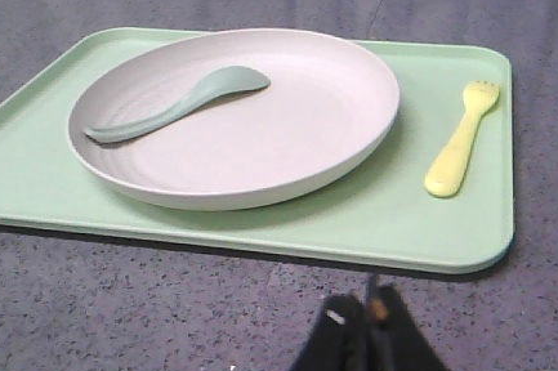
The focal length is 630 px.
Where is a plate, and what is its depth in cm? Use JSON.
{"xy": [266, 147], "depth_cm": 43.6}
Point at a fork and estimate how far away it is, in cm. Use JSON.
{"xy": [446, 175], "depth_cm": 39.7}
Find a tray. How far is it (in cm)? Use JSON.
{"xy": [13, 173], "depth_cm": 42.7}
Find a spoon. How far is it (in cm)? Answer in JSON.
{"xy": [228, 80], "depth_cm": 48.7}
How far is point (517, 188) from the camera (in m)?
0.40
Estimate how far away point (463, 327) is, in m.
0.31
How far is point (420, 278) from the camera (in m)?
0.34
